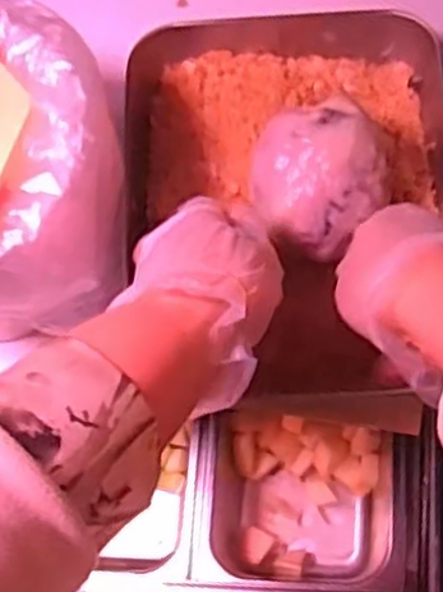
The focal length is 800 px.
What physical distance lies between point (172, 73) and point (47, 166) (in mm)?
168

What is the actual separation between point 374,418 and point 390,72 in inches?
9.27

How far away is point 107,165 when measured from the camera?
1.457 feet

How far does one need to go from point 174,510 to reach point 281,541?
10.1cm

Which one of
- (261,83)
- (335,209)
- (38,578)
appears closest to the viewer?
(38,578)

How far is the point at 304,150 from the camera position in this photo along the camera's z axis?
469mm

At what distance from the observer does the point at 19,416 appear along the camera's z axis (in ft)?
0.941

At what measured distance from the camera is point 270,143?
1.586ft

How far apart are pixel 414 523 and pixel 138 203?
313mm

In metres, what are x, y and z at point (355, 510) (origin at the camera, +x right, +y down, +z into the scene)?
(0.119, 0.190, 0.685)

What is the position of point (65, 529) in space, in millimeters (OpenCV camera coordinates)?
(-55, 82, 278)

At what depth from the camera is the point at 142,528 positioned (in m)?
0.701

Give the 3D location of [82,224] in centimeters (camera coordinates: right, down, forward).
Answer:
(-7.0, -3.4, 43.3)

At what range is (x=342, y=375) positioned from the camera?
0.465 metres

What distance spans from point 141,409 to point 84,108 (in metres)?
0.189

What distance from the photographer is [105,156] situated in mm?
443

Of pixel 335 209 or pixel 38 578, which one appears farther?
pixel 335 209

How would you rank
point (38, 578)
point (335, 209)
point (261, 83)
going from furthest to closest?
point (261, 83) > point (335, 209) > point (38, 578)

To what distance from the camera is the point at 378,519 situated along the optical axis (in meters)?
0.675

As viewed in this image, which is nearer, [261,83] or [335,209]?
[335,209]

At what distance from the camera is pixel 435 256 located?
0.335m

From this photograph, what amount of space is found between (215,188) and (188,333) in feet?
0.684
